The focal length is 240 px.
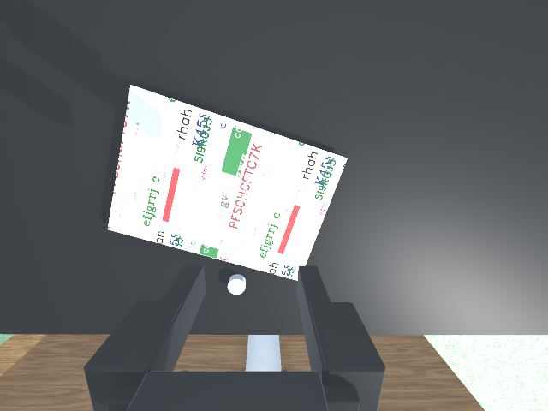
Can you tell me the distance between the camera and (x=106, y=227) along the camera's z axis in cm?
28.6

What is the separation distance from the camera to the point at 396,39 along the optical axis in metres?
0.245

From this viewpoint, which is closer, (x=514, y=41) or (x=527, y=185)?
(x=514, y=41)

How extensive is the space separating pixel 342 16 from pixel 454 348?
71.36 inches

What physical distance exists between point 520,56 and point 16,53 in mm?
513

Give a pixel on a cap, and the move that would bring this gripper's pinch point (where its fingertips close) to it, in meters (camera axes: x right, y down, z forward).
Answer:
(236, 284), offset (-0.031, 0.048, 0.130)

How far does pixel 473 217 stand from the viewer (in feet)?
0.983

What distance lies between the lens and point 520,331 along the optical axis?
0.350 m

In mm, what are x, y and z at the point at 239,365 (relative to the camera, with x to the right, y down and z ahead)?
(-91, 418, 630)

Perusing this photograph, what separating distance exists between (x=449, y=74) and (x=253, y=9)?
214 millimetres

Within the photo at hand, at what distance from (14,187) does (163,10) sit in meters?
0.252

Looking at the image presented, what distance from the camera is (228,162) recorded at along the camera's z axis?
260mm

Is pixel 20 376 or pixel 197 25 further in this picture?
pixel 20 376

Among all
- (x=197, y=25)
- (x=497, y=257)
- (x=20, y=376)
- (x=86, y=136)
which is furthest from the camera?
(x=20, y=376)

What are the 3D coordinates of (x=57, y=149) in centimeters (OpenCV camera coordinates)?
(-23.5, -6.1, 26.1)

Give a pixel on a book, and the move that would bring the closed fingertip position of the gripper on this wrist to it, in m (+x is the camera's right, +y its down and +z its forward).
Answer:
[219, 186], offset (-0.044, -0.072, 0.097)

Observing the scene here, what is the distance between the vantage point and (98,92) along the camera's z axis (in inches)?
9.77

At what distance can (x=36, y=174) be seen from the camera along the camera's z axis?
0.267 meters

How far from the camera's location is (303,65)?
0.815 ft
